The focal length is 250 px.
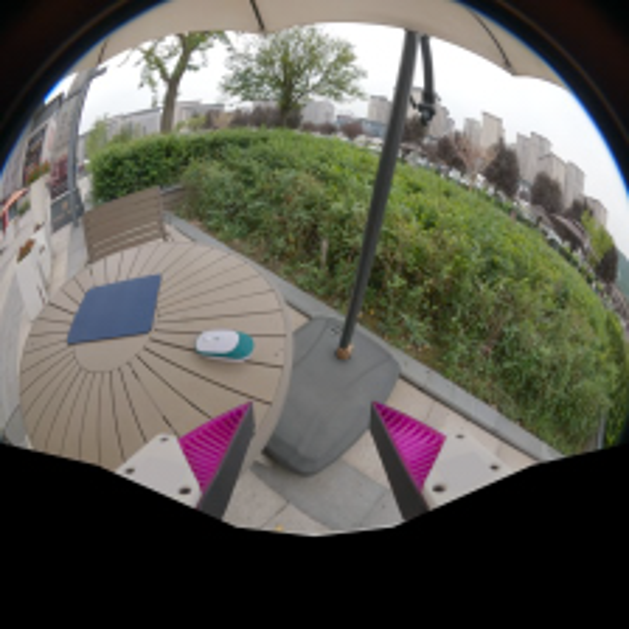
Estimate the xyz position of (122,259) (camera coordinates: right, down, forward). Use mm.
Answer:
(-604, -169, 576)

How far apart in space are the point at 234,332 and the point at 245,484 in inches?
31.32

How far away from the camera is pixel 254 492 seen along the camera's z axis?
2.553ft

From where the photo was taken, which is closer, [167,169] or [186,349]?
[186,349]

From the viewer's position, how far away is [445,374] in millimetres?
1359

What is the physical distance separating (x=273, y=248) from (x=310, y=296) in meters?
0.547

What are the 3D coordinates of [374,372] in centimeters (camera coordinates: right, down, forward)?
(30.4, 29.6, 119.7)

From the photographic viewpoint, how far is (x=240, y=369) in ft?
1.263

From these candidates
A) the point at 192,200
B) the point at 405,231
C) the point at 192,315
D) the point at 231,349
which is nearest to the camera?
the point at 231,349

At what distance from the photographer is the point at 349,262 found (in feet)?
5.313

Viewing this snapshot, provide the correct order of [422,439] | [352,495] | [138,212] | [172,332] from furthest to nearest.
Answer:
[138,212]
[352,495]
[172,332]
[422,439]

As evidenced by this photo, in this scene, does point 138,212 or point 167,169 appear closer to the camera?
point 138,212

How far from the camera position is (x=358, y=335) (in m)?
1.371

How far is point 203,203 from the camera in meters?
2.290

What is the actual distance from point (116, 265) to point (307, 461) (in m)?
0.979

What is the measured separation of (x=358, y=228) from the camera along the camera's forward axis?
154.2cm

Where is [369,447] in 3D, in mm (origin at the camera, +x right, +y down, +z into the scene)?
(251, 620, 995)

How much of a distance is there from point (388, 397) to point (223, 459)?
4.228 feet

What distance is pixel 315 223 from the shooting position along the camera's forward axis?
1.744 meters

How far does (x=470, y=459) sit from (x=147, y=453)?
0.142m

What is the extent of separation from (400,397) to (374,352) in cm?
29.3

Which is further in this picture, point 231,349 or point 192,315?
point 192,315

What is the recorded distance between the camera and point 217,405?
32.8 cm
